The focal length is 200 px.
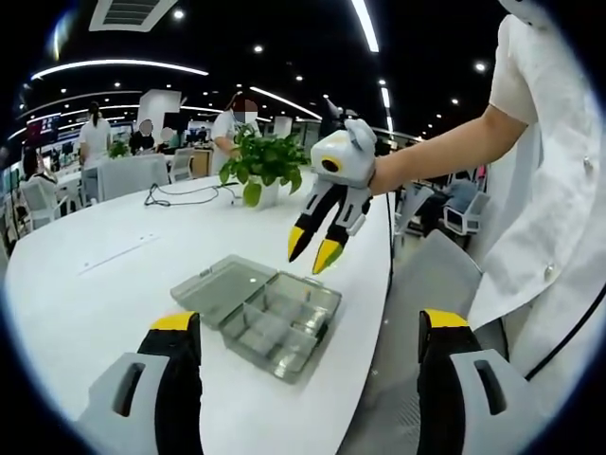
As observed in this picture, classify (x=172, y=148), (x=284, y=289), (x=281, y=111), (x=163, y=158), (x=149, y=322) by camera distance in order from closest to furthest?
1. (x=149, y=322)
2. (x=284, y=289)
3. (x=163, y=158)
4. (x=172, y=148)
5. (x=281, y=111)

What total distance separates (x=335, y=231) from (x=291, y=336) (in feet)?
0.476

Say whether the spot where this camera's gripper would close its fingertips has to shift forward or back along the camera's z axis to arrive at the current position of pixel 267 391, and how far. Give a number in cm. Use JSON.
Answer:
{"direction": "forward", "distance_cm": 5.7}

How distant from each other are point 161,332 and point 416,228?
3210 millimetres

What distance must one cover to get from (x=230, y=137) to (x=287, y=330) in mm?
1505

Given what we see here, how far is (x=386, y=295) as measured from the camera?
38.3 centimetres

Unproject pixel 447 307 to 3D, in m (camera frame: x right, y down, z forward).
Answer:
(0.206, 0.119, 0.223)

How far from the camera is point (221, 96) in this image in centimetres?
439.4

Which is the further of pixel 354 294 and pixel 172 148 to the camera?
pixel 172 148

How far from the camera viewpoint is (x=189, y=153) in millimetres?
2430

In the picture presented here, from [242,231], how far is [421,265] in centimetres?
46.4

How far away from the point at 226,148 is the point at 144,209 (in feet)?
2.787

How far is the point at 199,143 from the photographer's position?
15.205 ft

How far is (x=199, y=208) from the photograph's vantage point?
67.3 centimetres

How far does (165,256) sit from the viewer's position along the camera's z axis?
0.370 meters

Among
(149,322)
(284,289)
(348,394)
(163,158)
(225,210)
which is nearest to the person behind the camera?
(348,394)

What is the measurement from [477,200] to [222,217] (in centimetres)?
253.1

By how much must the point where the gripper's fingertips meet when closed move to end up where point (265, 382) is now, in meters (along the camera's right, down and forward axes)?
(-0.054, 0.130, 0.068)

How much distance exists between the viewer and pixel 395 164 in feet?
0.906

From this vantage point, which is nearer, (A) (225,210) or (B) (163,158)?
(A) (225,210)

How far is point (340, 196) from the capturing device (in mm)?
282

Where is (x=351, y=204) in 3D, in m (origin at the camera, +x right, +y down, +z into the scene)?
(0.057, -0.029, 0.253)

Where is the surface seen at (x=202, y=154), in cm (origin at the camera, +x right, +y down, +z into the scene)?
(-255.4, -173.0, 413.9)

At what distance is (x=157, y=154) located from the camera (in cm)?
90.6

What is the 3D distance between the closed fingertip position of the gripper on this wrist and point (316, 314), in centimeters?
21.1

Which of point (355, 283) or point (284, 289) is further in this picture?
point (355, 283)

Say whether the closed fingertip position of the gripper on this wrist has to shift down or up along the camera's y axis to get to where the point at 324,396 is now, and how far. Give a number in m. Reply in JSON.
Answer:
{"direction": "down", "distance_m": 0.146}
